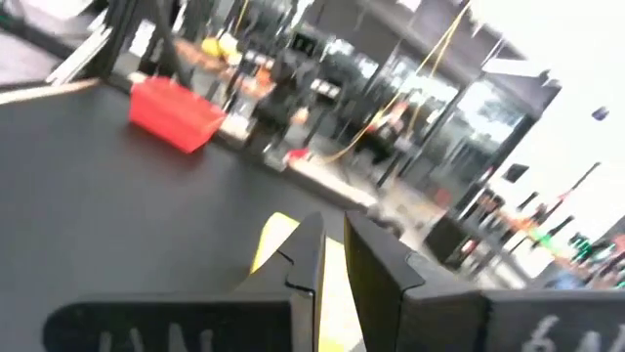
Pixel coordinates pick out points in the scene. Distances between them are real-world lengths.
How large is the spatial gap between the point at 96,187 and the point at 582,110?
4.405 meters

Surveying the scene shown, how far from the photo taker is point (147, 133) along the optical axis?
0.617 meters

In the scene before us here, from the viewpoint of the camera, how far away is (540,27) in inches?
127.57

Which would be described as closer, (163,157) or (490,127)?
(163,157)

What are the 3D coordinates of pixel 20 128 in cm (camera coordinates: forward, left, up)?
(43.2, 39.6, 6.4)

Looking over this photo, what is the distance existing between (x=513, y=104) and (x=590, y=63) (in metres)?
0.740

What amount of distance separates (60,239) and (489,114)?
13.553ft

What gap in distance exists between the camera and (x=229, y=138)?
758mm

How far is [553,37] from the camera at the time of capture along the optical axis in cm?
324.3

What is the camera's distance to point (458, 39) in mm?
3456

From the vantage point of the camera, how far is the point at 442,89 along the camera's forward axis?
356.7 cm

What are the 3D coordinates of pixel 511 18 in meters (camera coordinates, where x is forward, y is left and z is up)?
(3.299, -2.097, 1.641)

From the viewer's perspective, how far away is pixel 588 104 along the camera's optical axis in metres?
3.334

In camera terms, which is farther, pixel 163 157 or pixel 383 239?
pixel 163 157

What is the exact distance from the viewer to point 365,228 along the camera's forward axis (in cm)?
9.1

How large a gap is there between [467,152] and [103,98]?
384.9cm

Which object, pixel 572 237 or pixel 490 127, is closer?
pixel 572 237
